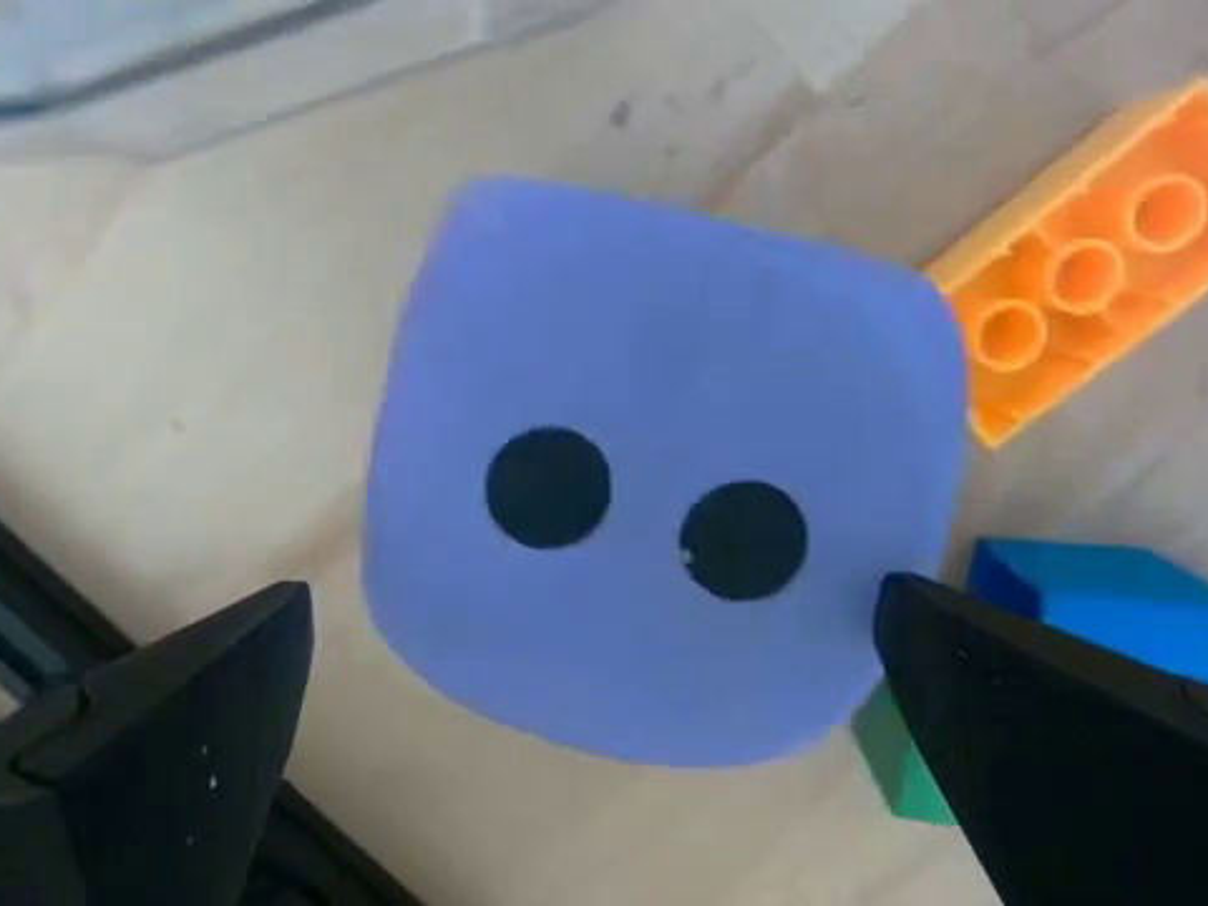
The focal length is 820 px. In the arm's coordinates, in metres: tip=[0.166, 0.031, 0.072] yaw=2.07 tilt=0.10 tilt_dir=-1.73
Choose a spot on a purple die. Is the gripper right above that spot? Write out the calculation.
Purple die: pixel (673, 431)
Where the gripper would land: (590, 603)
Error right in the image ≈ 0.010 m
Error up in the image ≈ 0.024 m
Image right, in the arm's axes = (cos(yaw), sin(yaw)) = (cos(2.07), sin(2.07)) = (-0.479, 0.878)
Image up, in the arm's axes = (-sin(yaw), cos(yaw)) = (-0.878, -0.479)
Move = error right · image right + error up · image up = 0.010 · (-0.479, 0.878) + 0.024 · (-0.878, -0.479) = (-0.026, -0.003) m
Target = tip + move = (0.166, 0.031) + (-0.026, -0.003) = (0.140, 0.028) m
Length of the move = √((-0.026)² + (-0.003)²) = 0.026 m
Lined up (within 0.02 m)? 0.026 ≥ 0.02, so no
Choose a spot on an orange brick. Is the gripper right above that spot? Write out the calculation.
Orange brick: pixel (1166, 202)
Where the gripper would land: (590, 603)
Error right in the image ≈ 0.099 m
Error up in the image ≈ 0.053 m
Image right, in the arm's axes = (cos(yaw), sin(yaw)) = (cos(2.07), sin(2.07)) = (-0.479, 0.878)
Image up, in the arm's axes = (-sin(yaw), cos(yaw)) = (-0.878, -0.479)
Move = error right · image right + error up · image up = 0.099 · (-0.479, 0.878) + 0.053 · (-0.878, -0.479) = (-0.094, 0.062) m
Target = tip + move = (0.166, 0.031) + (-0.094, 0.062) = (0.072, 0.093) m
Length of the move = √((-0.094)² + 0.062²) = 0.113 m
Lined up (within 0.02 m)? 0.113 ≥ 0.02, so no
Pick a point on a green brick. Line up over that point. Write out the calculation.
Green brick: pixel (902, 776)
Where the gripper would land: (590, 603)
Error right in the image ≈ 0.067 m
Error up in the image ≈ -0.061 m
Image right, in the arm's axes = (cos(yaw), sin(yaw)) = (cos(2.07), sin(2.07)) = (-0.479, 0.878)
Image up, in the arm's axes = (-sin(yaw), cos(yaw)) = (-0.878, -0.479)
Move = error right · image right + error up · image up = 0.067 · (-0.479, 0.878) + (-0.061) · (-0.878, -0.479) = (0.021, 0.088) m
Target = tip + move = (0.166, 0.031) + (0.021, 0.088) = (0.187, 0.119) m
Length of the move = √(0.021² + 0.088²) = 0.090 m
Lined up already (within 0.02 m)? 0.090 ≥ 0.02, so no
